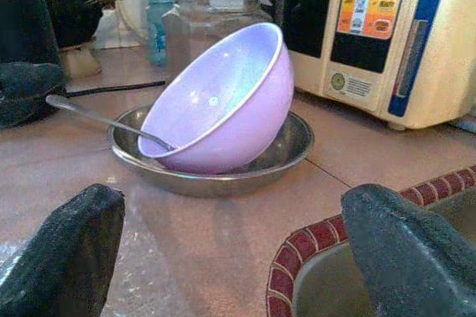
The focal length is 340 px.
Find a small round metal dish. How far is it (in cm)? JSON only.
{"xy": [290, 148], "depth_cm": 29.4}
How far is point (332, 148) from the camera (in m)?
0.337
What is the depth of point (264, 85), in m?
0.208
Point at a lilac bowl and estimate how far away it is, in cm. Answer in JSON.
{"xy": [253, 70], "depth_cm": 29.5}
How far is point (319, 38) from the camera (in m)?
0.392
